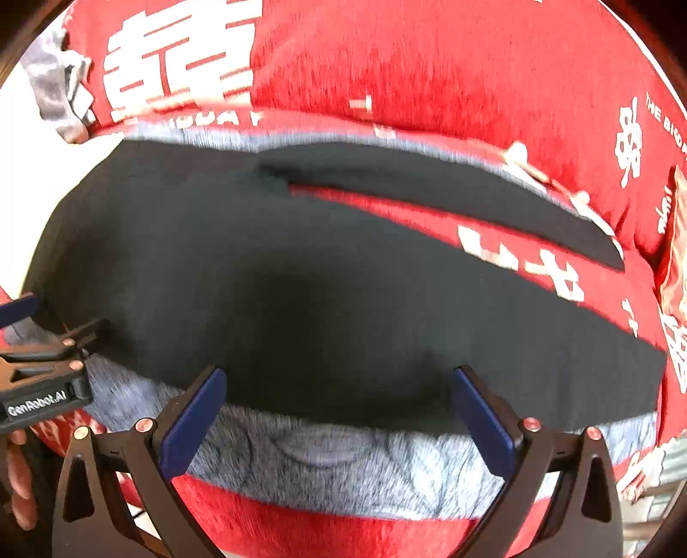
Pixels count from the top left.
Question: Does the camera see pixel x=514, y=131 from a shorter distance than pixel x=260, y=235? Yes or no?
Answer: no

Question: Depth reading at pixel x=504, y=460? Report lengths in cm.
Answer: 5.6 cm

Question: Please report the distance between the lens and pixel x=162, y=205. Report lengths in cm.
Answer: 15.7 cm

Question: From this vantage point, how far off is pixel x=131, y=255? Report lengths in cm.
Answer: 13.8 cm

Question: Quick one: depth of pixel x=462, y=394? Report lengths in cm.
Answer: 9.6 cm

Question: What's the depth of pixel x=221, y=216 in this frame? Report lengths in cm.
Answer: 15.6 cm

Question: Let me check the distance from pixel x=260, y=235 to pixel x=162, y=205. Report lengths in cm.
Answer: 9.0 cm

